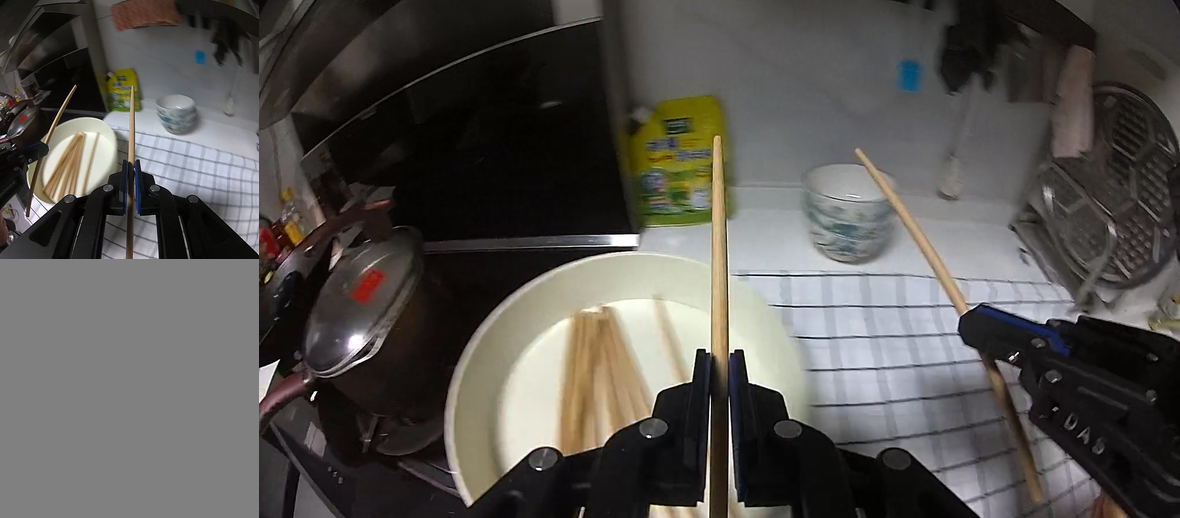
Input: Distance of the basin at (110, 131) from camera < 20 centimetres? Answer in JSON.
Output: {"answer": false}
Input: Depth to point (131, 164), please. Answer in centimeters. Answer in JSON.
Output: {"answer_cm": 11.4}
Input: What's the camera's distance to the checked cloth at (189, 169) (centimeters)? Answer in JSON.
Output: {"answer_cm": 27.8}
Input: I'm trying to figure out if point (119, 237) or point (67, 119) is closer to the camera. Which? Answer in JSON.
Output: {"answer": "point (119, 237)"}
